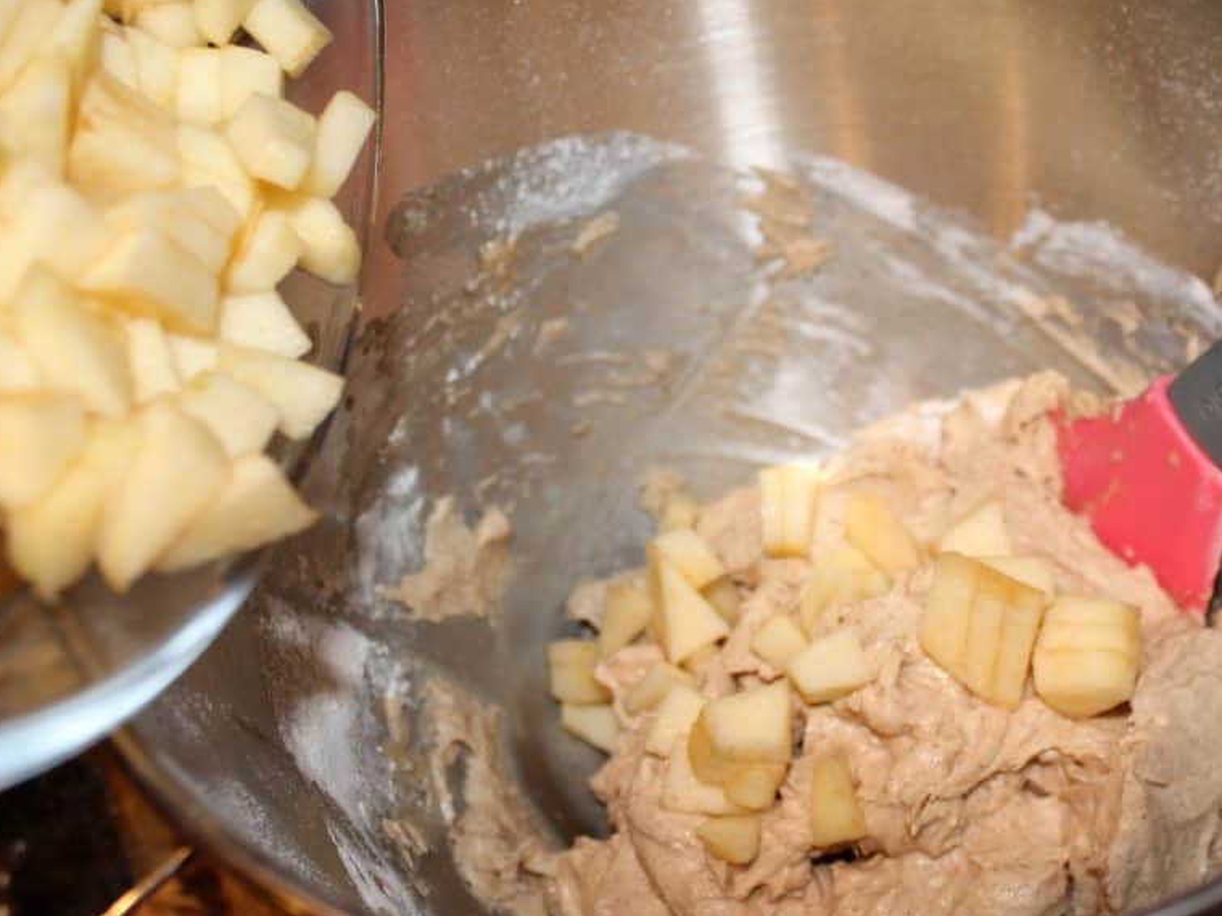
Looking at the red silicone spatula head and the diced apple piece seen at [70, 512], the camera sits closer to the diced apple piece.
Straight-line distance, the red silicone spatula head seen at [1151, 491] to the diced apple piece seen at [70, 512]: twenty-two centimetres.
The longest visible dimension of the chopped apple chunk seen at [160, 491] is three centimetres.
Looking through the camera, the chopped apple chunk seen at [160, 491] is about thirty-five centimetres away.
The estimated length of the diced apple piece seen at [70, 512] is three centimetres.
